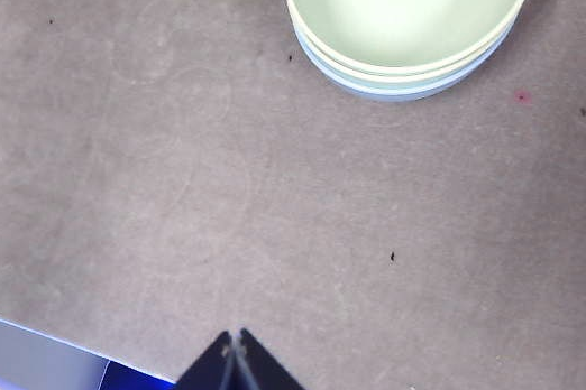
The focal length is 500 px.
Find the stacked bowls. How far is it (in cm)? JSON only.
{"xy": [406, 36], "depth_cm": 35.7}
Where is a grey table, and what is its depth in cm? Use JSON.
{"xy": [149, 180], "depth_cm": 39.7}
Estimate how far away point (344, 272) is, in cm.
35.1
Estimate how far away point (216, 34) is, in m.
0.398
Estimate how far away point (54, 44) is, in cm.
43.5
